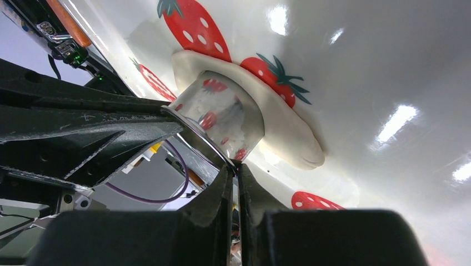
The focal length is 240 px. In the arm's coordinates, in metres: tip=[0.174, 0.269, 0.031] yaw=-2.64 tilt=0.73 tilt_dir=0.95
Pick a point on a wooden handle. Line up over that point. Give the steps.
Wooden handle: at (71, 26)
Spot straight below the gripper: (257, 140)
Error right in the image ≈ -0.227 m
Error up in the image ≈ -0.031 m, after correcting for the viewing angle (in raw pixels, the point is above the landing spot)
Image right, in the arm's axes = (cos(yaw), sin(yaw)) = (cos(-2.64), sin(-2.64)) = (-0.877, -0.481)
Image up, in the arm's axes = (-sin(yaw), cos(yaw)) = (0.481, -0.877)
Move = error right × image right + error up × image up = -0.227 × (-0.877, -0.481) + (-0.031) × (0.481, -0.877) = (0.184, 0.136) m
New position = tip + move = (0.174, 0.269) + (0.184, 0.136) = (0.358, 0.405) m
Distance to move = √(0.184² + 0.136²) = 0.229 m
Already lined up (within 0.02 m)? 0.229 ≥ 0.02, so no
